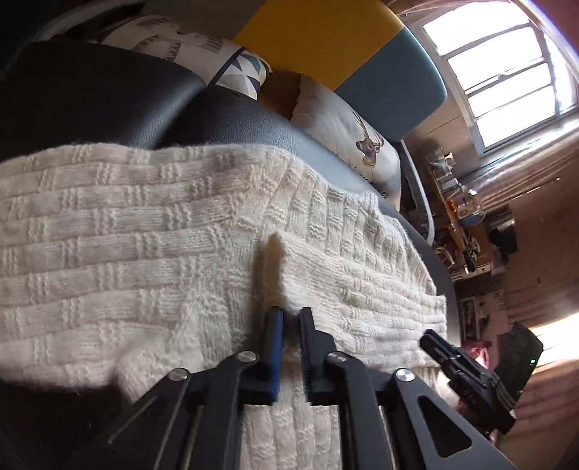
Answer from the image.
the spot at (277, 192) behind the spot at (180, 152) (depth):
0.045 meters
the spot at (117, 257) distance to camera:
0.081 meters
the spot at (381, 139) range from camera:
0.666 meters
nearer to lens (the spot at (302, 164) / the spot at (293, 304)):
The spot at (293, 304)
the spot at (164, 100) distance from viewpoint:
0.140 meters
